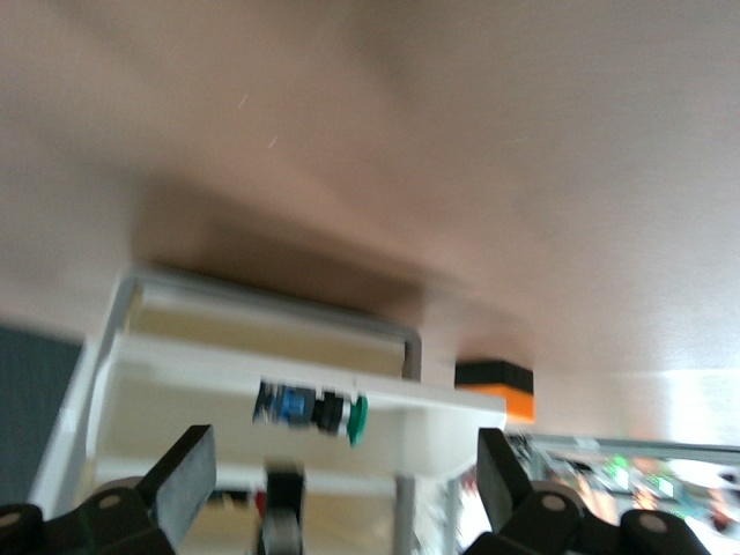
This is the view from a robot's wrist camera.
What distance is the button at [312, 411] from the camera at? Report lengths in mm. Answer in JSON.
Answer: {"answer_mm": 352}
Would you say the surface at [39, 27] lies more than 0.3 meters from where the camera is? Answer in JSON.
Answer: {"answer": false}
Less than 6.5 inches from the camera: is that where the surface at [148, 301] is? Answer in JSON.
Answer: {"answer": false}
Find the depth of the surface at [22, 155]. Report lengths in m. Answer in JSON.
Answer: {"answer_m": 0.242}
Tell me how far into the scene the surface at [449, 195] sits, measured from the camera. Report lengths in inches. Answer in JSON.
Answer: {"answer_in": 9.0}
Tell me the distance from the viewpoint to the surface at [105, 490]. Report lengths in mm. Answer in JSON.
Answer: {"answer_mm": 110}
